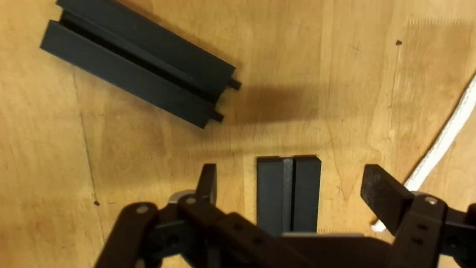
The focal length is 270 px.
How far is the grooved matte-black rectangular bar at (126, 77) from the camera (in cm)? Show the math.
True size ≈ 2.5 cm
Edges: (121, 88), (134, 63)
Size in the image = √((134 - 121)² + (88 - 63)²) = 28 px
Distance = focal length × true size / size in the image = 270 × 2.5 / 28 = 24.1 cm
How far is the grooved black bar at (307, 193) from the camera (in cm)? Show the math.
True size ≈ 2.6 cm
Edges: (294, 193), (318, 194)
Size in the image = √((318 - 294)² + (194 - 193)²) = 24 px
Distance = focal length × true size / size in the image = 270 × 2.6 / 24 = 29.2 cm
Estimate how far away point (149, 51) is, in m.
0.239
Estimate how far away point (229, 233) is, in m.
0.088
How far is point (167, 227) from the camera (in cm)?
10.9
